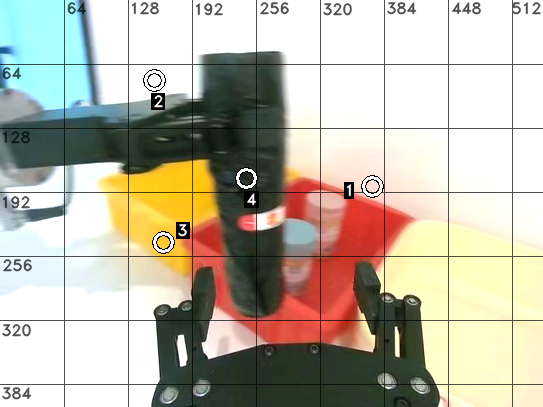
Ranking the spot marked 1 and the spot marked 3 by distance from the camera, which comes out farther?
the spot marked 1

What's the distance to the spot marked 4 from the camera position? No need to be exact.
approximately 7 inches

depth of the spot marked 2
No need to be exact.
approximately 29 inches

